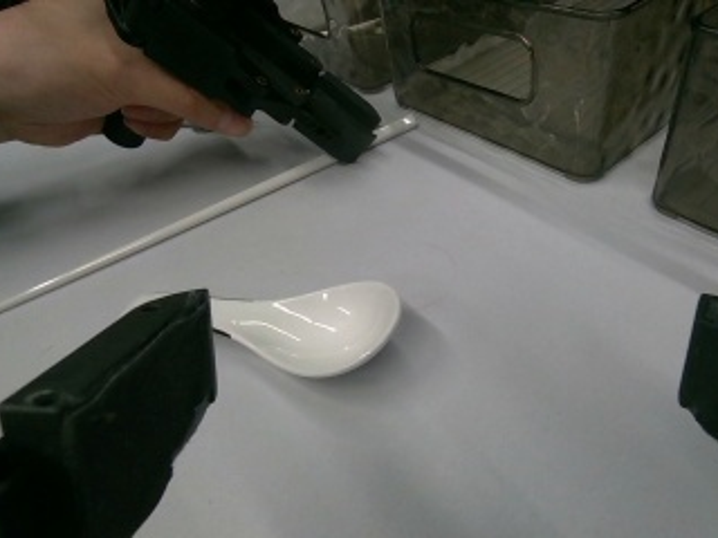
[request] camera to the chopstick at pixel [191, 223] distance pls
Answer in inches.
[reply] The depth is 10.7 in.
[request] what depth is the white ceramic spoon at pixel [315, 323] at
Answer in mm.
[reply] Approximately 184 mm.
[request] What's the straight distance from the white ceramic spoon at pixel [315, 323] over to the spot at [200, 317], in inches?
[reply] Roughly 4.0 in.
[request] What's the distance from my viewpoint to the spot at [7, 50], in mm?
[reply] That's 231 mm.
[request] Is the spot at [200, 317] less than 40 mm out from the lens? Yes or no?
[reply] No.
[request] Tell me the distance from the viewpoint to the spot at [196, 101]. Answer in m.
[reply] The camera is 0.249 m from the spot at [196, 101].
